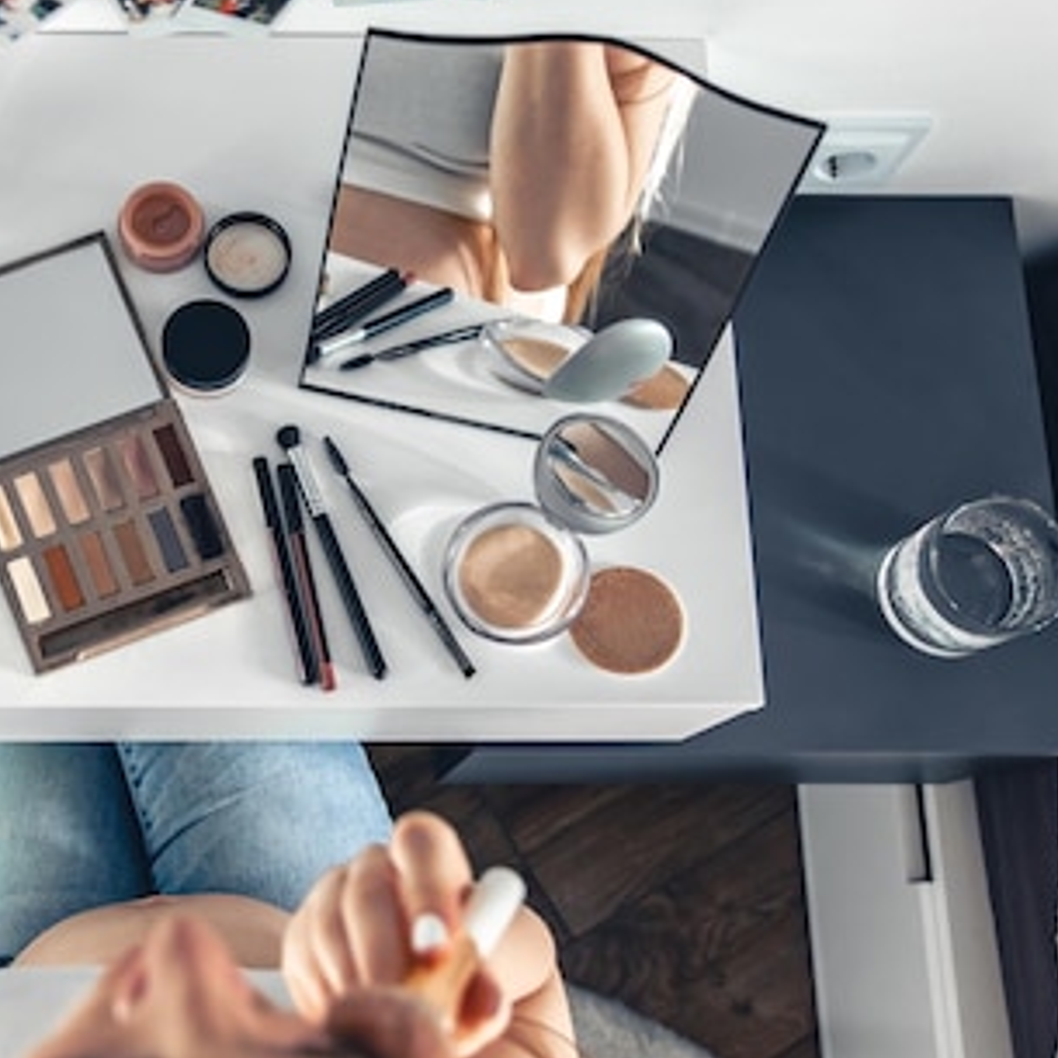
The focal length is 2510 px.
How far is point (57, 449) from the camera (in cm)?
129.7
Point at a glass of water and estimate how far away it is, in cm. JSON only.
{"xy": [976, 577], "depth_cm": 144.3}
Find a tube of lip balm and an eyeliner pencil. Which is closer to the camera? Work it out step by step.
Tube of lip balm: at (466, 945), depth: about 87.8 cm
Eyeliner pencil: at (331, 549), depth: about 128.6 cm
Comparison: 87.8 < 128.6
Closer: tube of lip balm
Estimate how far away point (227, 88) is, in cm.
137.2
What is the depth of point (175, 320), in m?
1.314
